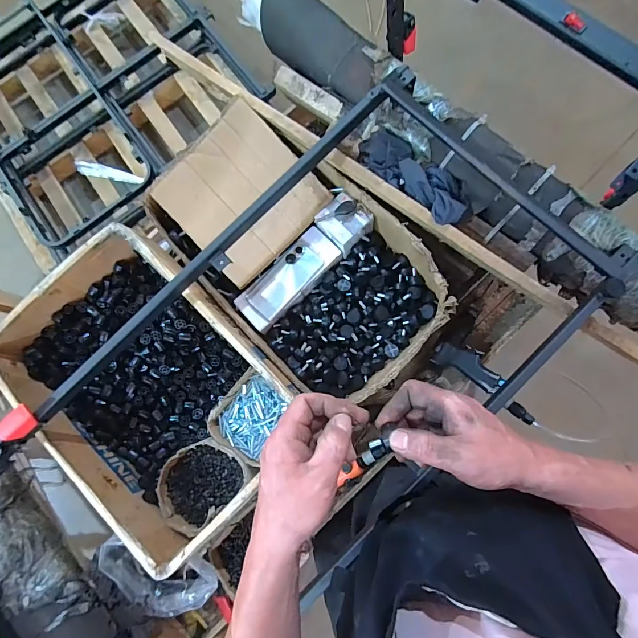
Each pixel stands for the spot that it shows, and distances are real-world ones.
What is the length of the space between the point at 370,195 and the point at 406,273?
0.17 meters

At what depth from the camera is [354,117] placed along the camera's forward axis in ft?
2.15

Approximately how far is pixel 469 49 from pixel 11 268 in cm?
225.3

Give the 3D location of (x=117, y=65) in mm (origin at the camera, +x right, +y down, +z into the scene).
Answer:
(-852, -1072, 1670)

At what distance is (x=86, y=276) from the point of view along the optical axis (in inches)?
29.20

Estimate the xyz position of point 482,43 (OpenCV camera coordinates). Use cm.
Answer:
(69.8, -116.9, 164.5)

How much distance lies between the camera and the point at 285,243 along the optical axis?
0.75 meters

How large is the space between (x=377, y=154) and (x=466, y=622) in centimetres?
67.0

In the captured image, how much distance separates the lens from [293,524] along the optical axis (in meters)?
0.32

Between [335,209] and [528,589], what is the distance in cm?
62.5

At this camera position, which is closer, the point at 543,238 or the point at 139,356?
the point at 543,238

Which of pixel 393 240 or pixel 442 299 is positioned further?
pixel 393 240

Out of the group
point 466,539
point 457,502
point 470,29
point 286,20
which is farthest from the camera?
point 470,29

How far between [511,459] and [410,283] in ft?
1.54

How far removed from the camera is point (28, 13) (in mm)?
1678

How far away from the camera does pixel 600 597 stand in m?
0.23

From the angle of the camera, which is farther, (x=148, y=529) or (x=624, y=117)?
(x=624, y=117)

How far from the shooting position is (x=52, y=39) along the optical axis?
1722 millimetres

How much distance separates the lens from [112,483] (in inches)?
25.79

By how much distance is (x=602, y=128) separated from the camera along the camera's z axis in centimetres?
156.2

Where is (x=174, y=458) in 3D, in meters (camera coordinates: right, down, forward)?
(-0.271, 0.263, 0.703)

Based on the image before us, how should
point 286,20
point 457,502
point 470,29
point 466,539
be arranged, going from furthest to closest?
point 470,29 > point 286,20 > point 457,502 > point 466,539

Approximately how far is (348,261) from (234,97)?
0.37 metres
